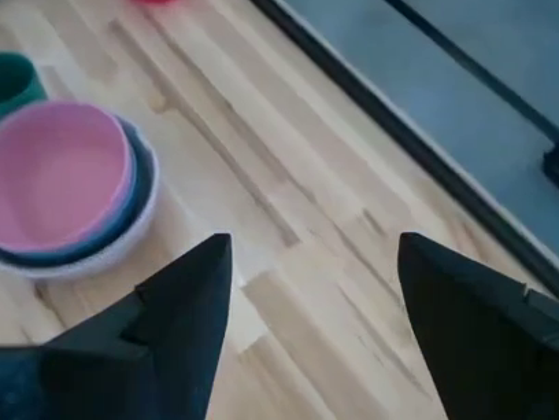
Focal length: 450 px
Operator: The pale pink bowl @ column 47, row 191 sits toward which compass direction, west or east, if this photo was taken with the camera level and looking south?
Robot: east
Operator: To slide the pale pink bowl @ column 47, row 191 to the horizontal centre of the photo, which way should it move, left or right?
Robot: right
